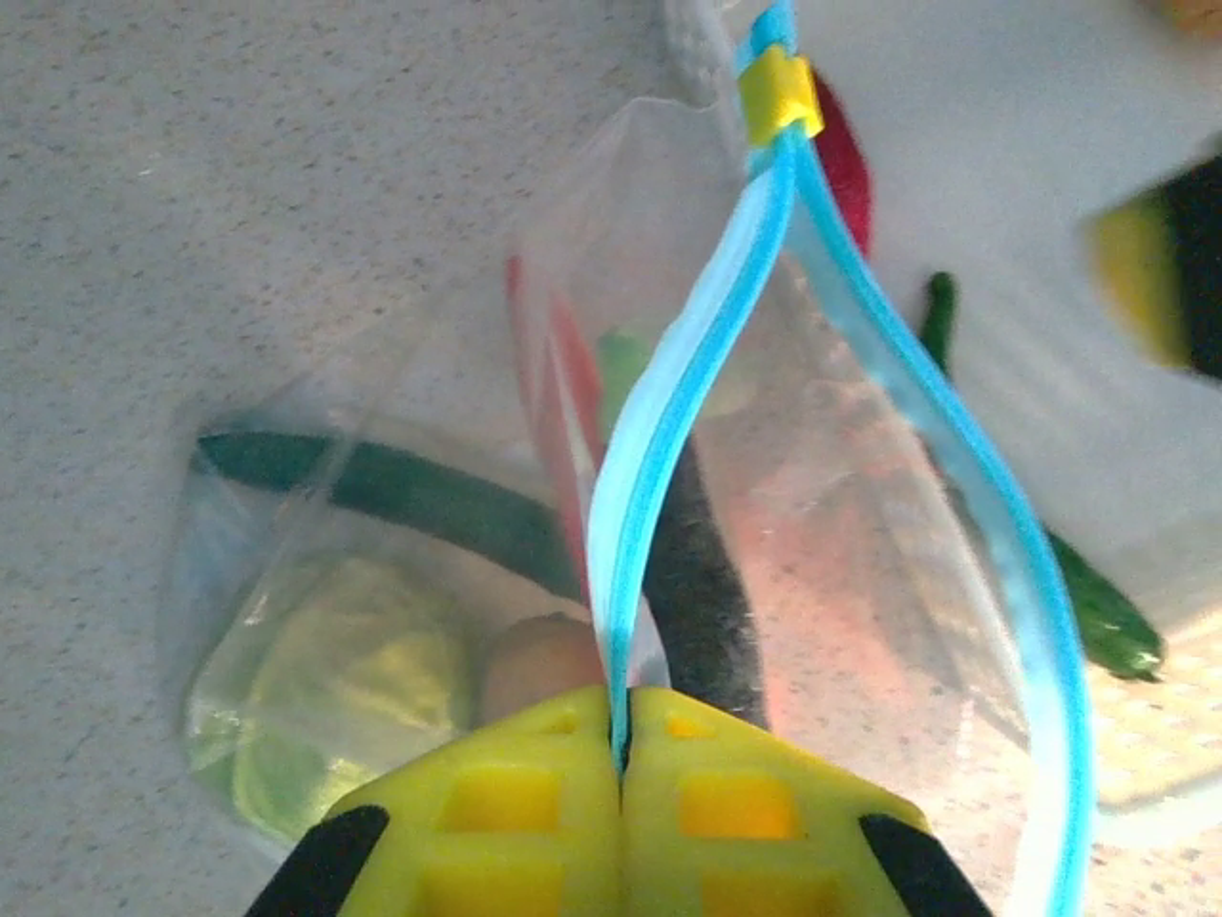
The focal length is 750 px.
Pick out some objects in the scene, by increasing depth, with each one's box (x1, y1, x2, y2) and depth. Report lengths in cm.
- green cucumber: [918, 271, 1165, 682]; 25.6 cm
- red vegetable: [811, 69, 873, 258]; 27.4 cm
- clear plastic container: [663, 0, 1222, 844]; 30.1 cm
- green cucumber: [193, 432, 582, 602]; 30.5 cm

